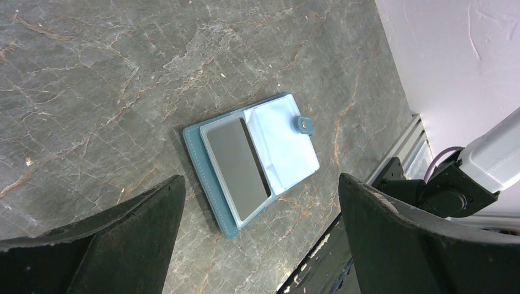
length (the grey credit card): 8.6 cm
